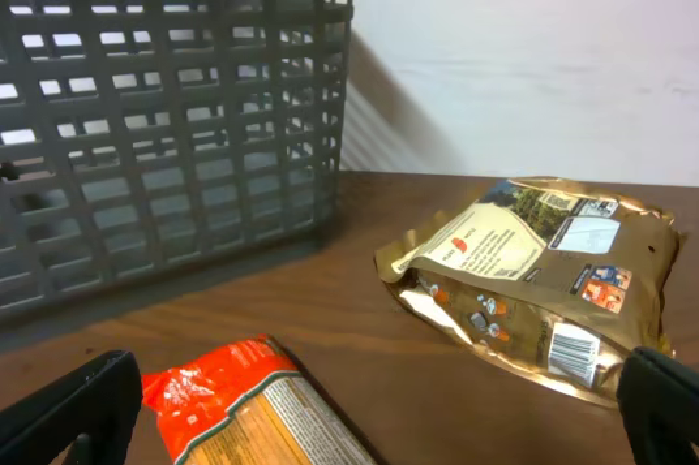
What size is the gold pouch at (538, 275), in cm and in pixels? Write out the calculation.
Physical size ~ 20.5 cm
Edges: (407, 232), (660, 316)
Apparent size = sqrt((660 - 407)**2 + (316 - 232)**2) = 267 px
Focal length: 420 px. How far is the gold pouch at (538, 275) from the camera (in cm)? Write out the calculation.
Depth = focal length * physical size / apparent size = 420 * 20.5 / 267 = 32.2 cm
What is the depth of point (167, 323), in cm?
34.9
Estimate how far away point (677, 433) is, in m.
0.076
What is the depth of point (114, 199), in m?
0.298
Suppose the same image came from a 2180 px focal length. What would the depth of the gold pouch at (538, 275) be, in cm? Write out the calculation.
Depth = focal length * physical size / apparent size = 2180 * 20.5 / 267 = 167.4 cm
